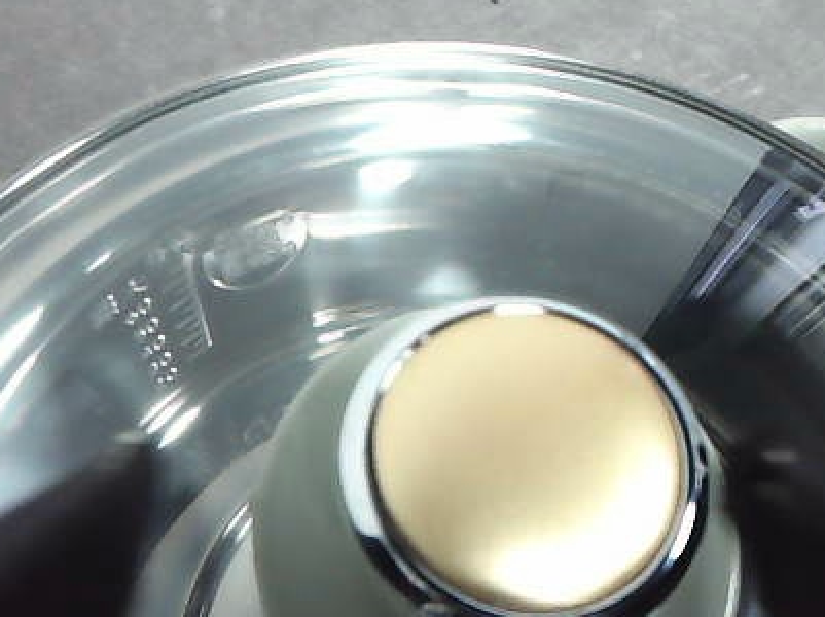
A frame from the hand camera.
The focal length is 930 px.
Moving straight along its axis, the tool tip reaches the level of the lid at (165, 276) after 0.076 m.
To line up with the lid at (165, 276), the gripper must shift left.
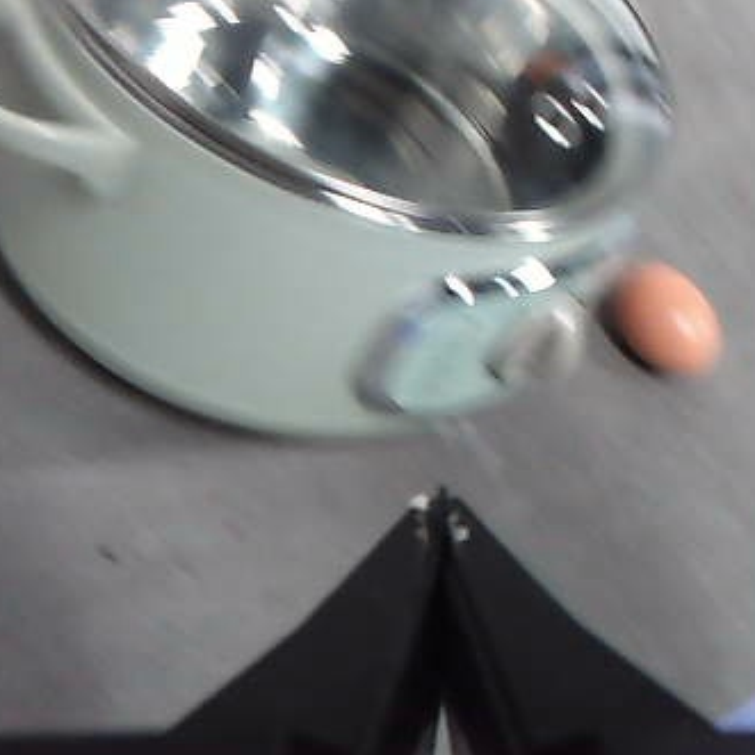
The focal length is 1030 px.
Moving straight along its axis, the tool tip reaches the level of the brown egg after 0.350 m.
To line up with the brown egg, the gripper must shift right.
